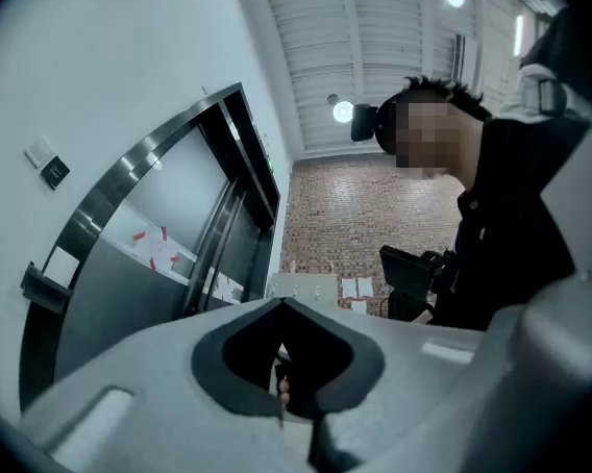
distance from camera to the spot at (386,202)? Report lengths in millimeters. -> 3095 millimeters.
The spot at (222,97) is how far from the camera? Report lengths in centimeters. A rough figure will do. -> 106 centimeters.
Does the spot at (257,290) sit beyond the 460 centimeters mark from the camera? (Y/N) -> N.
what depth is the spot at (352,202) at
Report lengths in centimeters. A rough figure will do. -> 326 centimeters.
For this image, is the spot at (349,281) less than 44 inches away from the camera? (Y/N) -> N.
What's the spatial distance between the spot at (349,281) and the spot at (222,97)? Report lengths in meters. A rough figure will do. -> 2.79 meters.
